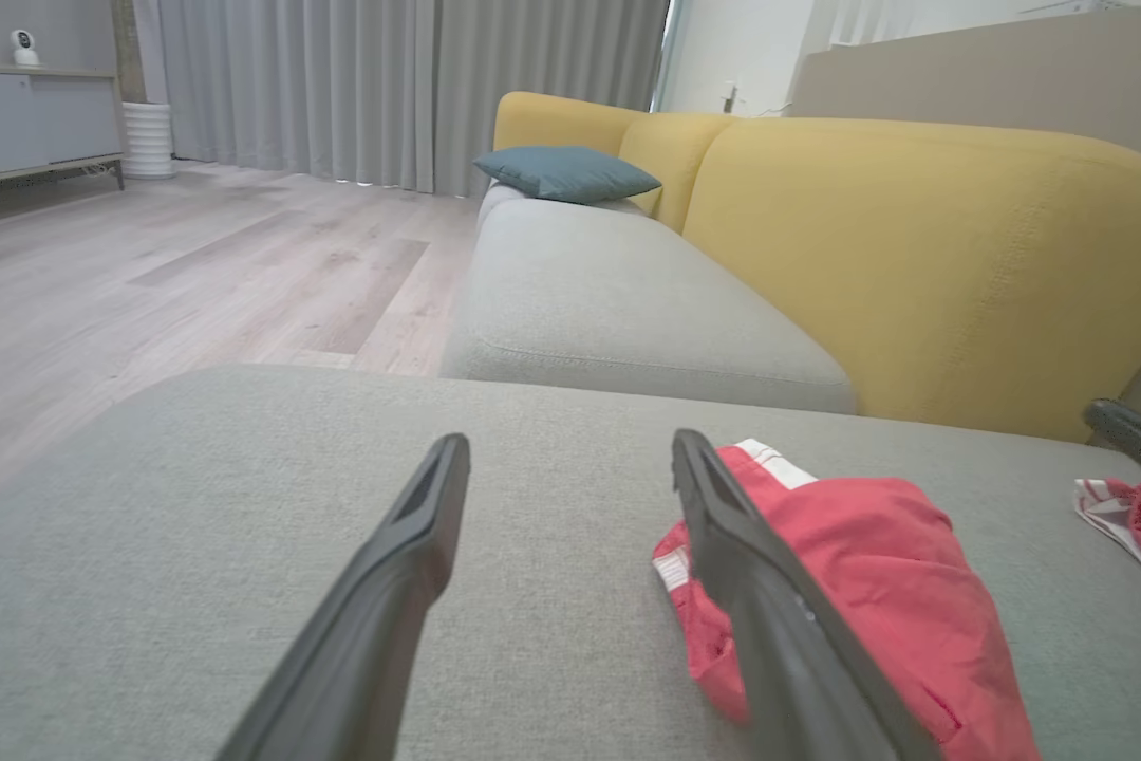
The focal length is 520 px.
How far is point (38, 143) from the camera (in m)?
1.84
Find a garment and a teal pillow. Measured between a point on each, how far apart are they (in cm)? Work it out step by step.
Garment: pixel (865, 532), depth ≈ 22.9 cm
Teal pillow: pixel (560, 172), depth ≈ 160.5 cm
Difference across the image ≈ 79.2 cm
Depth difference = 160.5 - 22.9 = 137.6 cm
Distance = sqrt(difference across the image^2 + depth difference^2) = sqrt(79.2^2 + 137.6^2) = 158.8 cm
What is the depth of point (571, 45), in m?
3.16
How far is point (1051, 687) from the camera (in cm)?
24.2
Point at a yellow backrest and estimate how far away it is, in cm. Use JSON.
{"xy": [973, 252], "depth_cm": 60.0}
